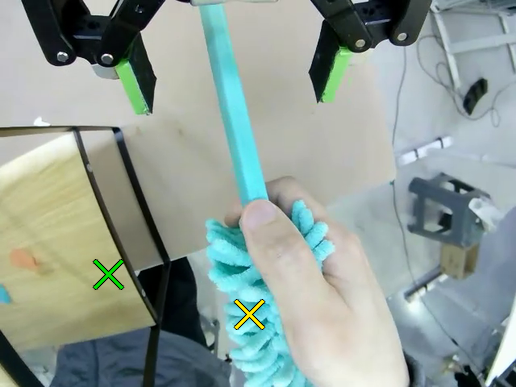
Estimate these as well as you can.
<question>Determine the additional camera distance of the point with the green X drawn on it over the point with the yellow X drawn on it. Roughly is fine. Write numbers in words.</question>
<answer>Eleven centimetres</answer>
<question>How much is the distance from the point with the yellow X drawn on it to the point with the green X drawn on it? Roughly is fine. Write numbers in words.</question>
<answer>Seventeen centimetres</answer>
